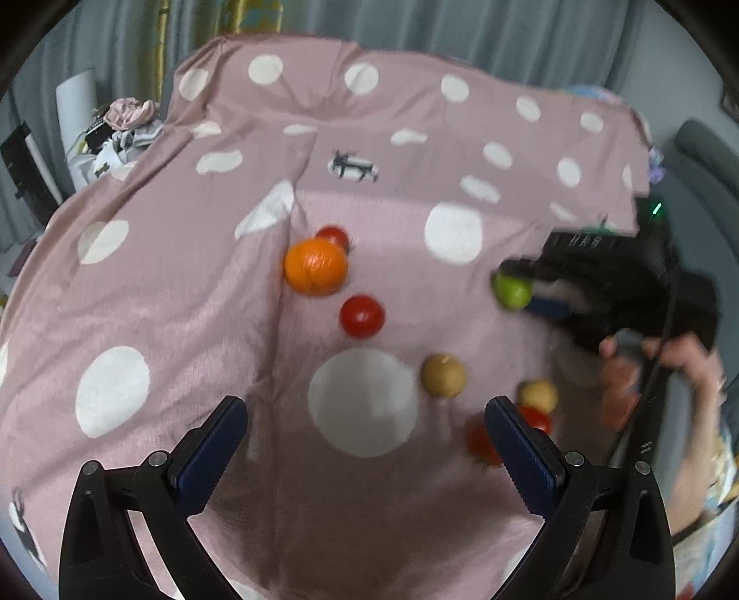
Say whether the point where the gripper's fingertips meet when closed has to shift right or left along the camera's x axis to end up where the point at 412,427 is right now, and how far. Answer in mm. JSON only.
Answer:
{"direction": "right", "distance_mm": 27}

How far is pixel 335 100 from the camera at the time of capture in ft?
1.41

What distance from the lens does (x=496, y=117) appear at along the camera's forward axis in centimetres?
47.0

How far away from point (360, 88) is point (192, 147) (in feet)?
1.07

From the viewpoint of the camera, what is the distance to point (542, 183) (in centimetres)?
47.7

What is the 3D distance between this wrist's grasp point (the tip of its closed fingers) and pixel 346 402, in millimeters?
35

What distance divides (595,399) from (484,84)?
2.165ft

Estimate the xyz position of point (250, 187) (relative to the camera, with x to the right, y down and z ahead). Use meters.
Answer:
(-0.132, -0.144, 0.280)

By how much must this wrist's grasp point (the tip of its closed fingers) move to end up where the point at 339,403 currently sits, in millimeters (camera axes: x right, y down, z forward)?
(-15, 16, 28)

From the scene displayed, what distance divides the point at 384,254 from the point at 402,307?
0.06 metres

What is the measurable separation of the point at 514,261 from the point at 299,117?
1.587ft

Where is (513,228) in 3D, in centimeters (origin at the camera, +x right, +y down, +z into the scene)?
(16.4, -9.6, 27.7)

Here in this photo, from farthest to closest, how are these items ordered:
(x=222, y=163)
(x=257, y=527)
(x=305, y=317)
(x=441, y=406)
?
(x=222, y=163) > (x=305, y=317) > (x=441, y=406) > (x=257, y=527)

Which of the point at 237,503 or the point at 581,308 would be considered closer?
the point at 237,503

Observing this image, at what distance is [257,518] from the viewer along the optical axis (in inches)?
3.85

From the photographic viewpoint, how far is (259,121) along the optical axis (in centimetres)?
41.6

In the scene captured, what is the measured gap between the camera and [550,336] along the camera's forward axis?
0.711 feet

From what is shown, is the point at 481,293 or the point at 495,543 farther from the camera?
the point at 481,293

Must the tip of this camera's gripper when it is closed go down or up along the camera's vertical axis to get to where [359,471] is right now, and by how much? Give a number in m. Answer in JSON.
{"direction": "down", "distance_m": 0.048}

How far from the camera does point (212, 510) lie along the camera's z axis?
8.8 centimetres

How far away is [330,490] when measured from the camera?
0.411 ft

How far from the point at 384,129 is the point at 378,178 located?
8.92 inches

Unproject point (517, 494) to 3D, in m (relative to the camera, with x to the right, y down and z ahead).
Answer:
(0.088, 0.105, 0.125)

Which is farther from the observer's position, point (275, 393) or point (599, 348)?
point (599, 348)

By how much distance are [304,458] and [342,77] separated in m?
0.59

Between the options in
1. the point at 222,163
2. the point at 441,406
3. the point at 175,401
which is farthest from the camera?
the point at 222,163

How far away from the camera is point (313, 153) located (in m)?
0.36
